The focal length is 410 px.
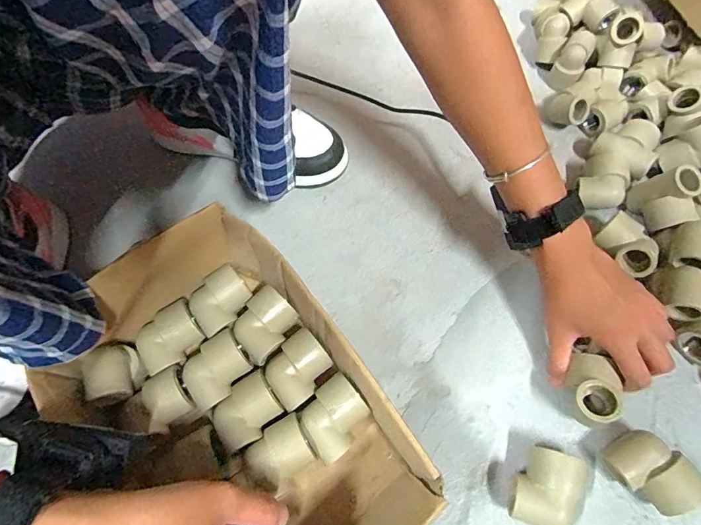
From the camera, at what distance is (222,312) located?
1.270ft

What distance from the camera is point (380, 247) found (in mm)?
457

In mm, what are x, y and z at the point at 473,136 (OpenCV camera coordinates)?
(99, -102, 329)

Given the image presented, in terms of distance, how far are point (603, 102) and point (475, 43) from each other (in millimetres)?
326

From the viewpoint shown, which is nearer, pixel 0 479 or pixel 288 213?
pixel 0 479

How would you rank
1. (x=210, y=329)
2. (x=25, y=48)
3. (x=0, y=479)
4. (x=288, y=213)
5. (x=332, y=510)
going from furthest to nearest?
(x=288, y=213) → (x=210, y=329) → (x=332, y=510) → (x=25, y=48) → (x=0, y=479)

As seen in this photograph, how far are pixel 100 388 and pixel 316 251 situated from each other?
236 millimetres

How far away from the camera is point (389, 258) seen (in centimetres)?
45.2

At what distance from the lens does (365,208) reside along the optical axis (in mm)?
481

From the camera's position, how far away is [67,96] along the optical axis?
1.101 feet

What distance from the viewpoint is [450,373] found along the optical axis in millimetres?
399

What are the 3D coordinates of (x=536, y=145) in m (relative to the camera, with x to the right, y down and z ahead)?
(0.145, -0.092, 0.319)

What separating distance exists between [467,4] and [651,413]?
0.38 m

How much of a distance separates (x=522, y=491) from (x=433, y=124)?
0.41 metres

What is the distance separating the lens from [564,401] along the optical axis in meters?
0.38

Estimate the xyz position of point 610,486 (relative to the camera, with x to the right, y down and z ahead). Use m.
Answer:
(0.222, 0.191, 0.352)

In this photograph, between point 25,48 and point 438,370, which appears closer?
point 25,48

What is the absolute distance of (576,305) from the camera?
14.09 inches

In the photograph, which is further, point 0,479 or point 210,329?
point 210,329

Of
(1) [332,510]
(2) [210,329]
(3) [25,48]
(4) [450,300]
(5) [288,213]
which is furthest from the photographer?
(5) [288,213]

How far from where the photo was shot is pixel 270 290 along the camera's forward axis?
0.39m

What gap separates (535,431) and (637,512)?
0.10 meters

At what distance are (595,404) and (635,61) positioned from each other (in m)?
0.46
